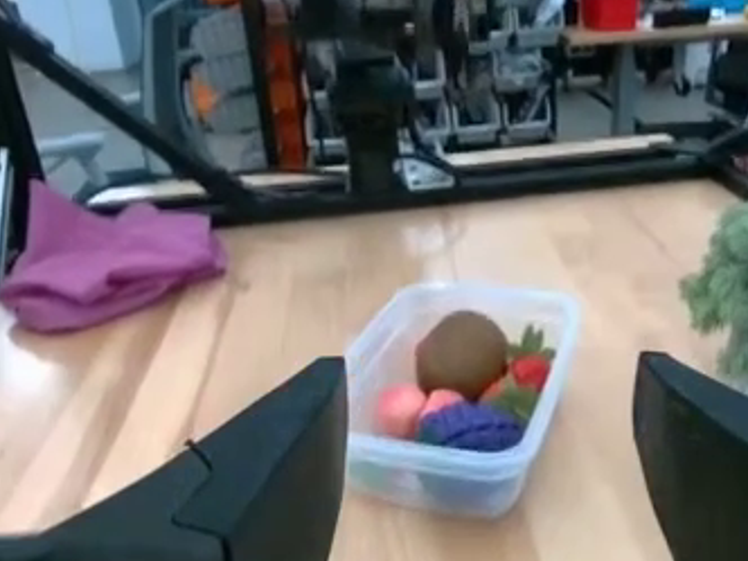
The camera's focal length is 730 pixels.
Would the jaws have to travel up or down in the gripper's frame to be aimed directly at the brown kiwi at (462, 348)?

Down.

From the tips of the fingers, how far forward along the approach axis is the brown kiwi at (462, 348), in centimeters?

29.1 cm.

